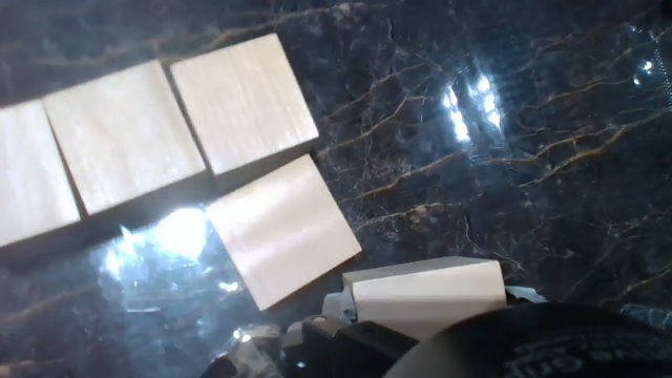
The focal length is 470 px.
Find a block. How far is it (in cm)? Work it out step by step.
Position in the image: (278, 221)
Edge pixels: (232, 259), (334, 202)
Size in pixels = sqrt((334 - 232)**2 + (259 - 202)**2) = 117 px
Actual size ~ 5.9 cm
Distance = focal length * actual size / size in pixels = 470 * 5.9 / 117 = 23.7 cm
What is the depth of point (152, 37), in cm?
30.1
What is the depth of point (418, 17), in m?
0.341
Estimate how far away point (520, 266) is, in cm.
32.6
